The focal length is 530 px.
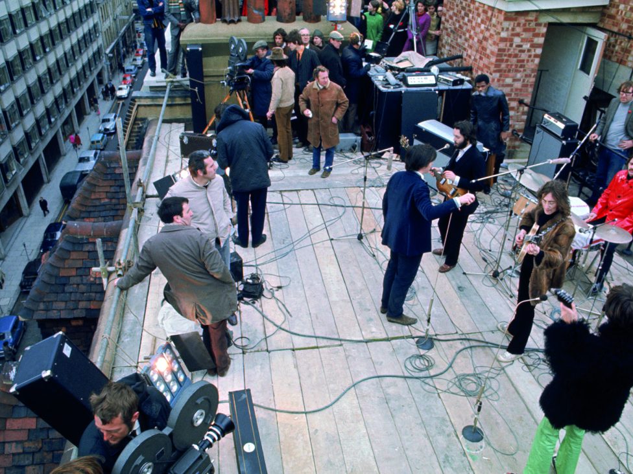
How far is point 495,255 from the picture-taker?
20.3ft

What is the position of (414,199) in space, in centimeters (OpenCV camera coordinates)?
(81, -31, 436)

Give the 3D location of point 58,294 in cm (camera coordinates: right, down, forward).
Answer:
(-331, 74, 684)

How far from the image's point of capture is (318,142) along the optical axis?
759 centimetres

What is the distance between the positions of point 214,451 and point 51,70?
35.2 meters

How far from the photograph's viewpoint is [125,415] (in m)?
2.67

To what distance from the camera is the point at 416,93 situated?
8415 mm

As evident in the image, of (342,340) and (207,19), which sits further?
(207,19)

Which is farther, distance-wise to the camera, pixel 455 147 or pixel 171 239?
pixel 455 147

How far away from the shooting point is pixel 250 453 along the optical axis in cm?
335

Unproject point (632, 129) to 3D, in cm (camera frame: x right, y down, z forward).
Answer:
(421, -143, 694)

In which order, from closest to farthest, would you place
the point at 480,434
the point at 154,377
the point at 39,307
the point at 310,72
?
the point at 154,377 < the point at 480,434 < the point at 39,307 < the point at 310,72

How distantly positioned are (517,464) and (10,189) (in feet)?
92.1

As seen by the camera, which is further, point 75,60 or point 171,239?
point 75,60

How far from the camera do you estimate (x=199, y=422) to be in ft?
9.55

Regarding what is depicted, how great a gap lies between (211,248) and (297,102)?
572cm

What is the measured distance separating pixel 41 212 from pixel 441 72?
26370mm

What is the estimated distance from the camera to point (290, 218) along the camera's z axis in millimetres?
6824

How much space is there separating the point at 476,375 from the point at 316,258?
2234 millimetres

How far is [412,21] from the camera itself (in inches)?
423

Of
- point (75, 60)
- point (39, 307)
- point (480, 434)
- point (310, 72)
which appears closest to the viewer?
point (480, 434)

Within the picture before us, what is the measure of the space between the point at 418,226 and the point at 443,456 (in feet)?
5.88

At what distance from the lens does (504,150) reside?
7.94 meters
